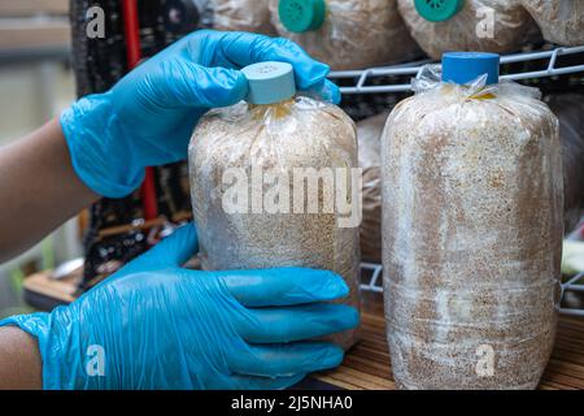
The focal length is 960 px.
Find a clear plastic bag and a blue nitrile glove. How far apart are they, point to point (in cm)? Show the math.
Clear plastic bag: pixel (470, 234), depth ≈ 60.2 cm
Blue nitrile glove: pixel (170, 105), depth ≈ 72.0 cm
Difference in the image plane ≈ 22.2 cm
Depth difference = 72.0 − 60.2 = 11.8 cm
Distance = √(difference in the image plane² + depth difference²) = √(22.2² + 11.8²) = 25.1 cm
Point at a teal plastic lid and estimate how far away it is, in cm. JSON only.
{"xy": [270, 82], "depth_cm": 63.6}
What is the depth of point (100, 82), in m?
0.86
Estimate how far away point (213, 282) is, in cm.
65.5
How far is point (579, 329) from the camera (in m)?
0.71
